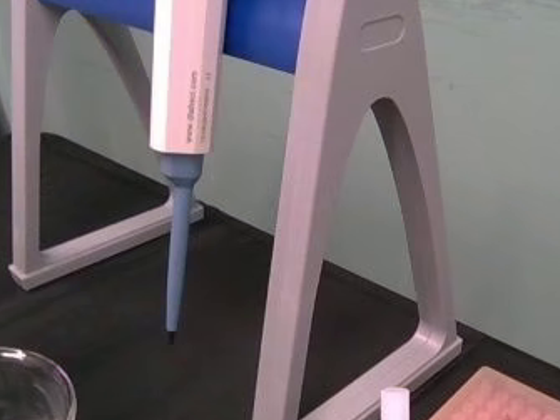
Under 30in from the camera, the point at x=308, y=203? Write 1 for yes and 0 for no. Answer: 1
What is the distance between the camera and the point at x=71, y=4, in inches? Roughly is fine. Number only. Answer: 17
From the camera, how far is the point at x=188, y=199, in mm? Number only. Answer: 336
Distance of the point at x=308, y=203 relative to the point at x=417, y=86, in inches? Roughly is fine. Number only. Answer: 3
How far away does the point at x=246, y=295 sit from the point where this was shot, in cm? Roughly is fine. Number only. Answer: 50
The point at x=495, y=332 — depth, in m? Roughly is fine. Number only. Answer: 0.78
